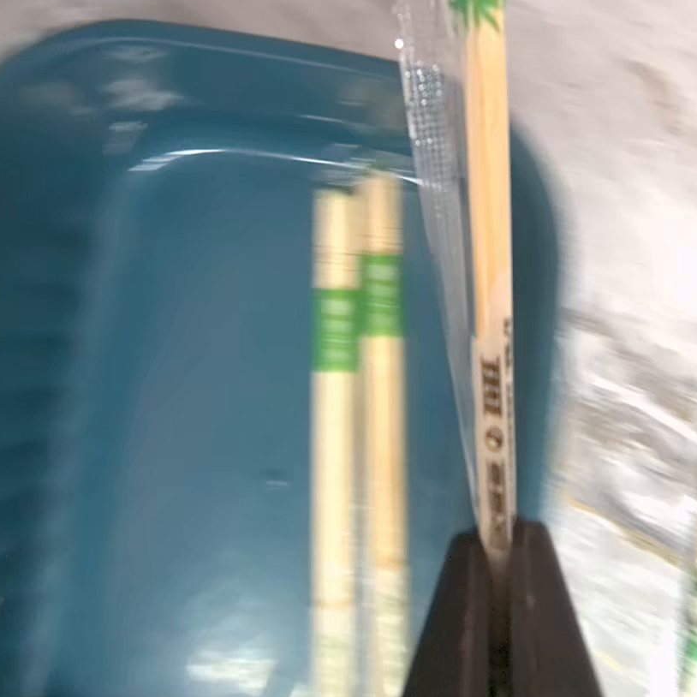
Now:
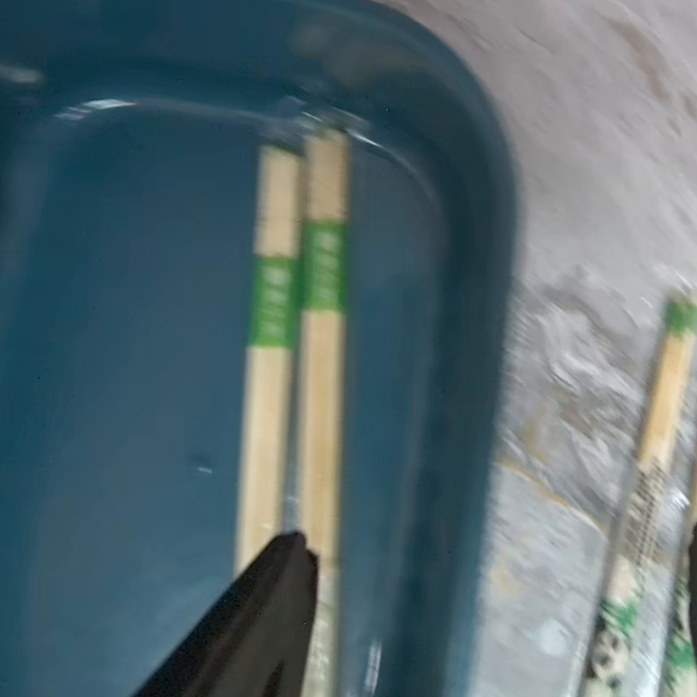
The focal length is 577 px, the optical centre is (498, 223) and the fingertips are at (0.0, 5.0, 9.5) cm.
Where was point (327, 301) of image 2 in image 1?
[385, 327]
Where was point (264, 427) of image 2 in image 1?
[332, 444]
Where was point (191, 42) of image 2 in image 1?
[258, 100]
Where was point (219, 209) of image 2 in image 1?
[281, 245]
